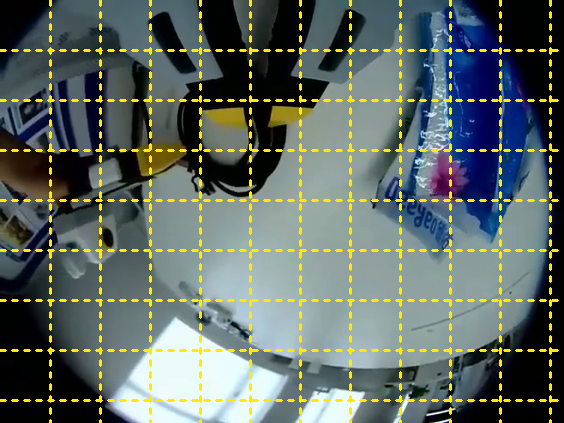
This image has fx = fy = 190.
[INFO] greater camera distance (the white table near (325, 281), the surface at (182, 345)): the surface at (182, 345)
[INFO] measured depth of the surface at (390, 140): 9.8 cm
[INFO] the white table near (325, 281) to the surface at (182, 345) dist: 212.6 cm
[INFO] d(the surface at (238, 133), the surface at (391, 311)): 31.6 cm
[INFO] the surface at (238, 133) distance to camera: 15.1 cm
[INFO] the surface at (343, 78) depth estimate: 5.5 cm
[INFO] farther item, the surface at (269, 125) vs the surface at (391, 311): the surface at (391, 311)
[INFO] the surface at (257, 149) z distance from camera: 15.1 cm
